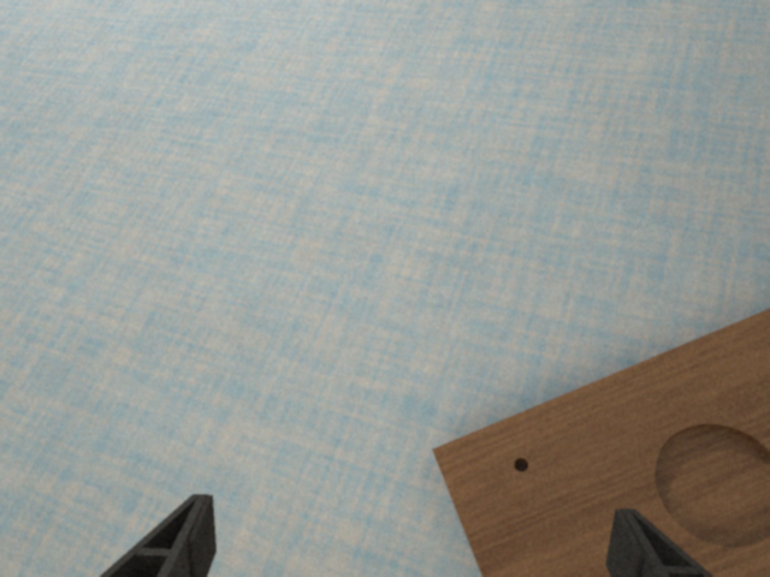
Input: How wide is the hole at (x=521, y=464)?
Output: 5mm
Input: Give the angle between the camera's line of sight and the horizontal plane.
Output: 58°
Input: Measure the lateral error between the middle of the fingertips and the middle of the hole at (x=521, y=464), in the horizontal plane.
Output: 41mm
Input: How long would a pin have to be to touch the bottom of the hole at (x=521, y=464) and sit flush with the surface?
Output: 7mm
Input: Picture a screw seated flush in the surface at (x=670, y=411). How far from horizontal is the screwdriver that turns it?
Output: 90°
